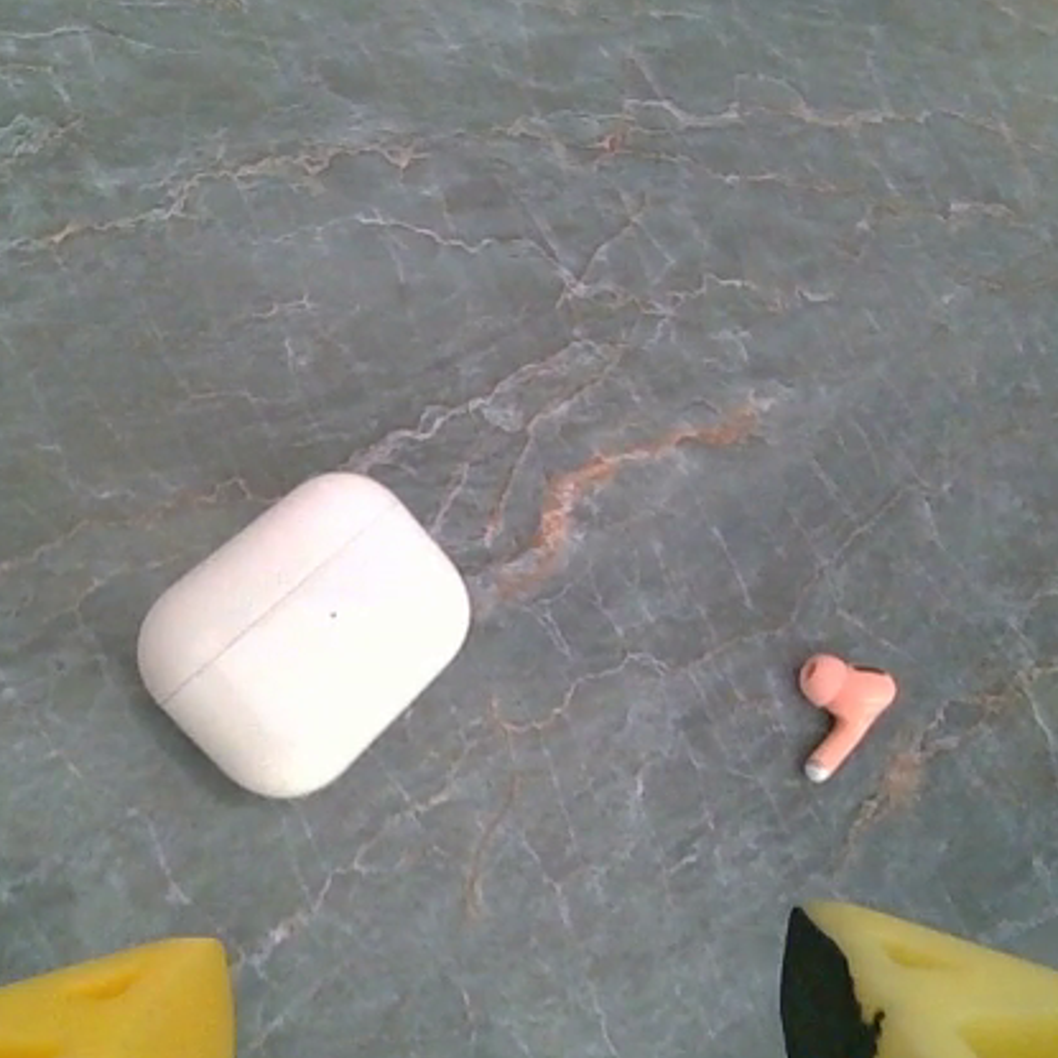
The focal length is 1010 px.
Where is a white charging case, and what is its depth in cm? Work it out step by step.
Location: (302, 638)
Edge pixels: (195, 738), (419, 523)
Span in pixels = √((419 − 195)² + (738 − 523)²) = 310 px
Actual span ≈ 5.8 cm
Distance = focal length × actual span ÷ span in pixels = 1010 × 5.8 ÷ 310 = 18.9 cm
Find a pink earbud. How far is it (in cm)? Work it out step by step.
Location: (855, 694)
Edge pixels: (798, 684), (863, 737)
Span in pixels = √((863 − 798)² + (737 − 684)²) = 84 px
Actual span ≈ 2.1 cm
Distance = focal length × actual span ÷ span in pixels = 1010 × 2.1 ÷ 84 = 25.2 cm
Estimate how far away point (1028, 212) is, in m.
0.369
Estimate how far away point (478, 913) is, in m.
0.196
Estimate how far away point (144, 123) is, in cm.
21.6
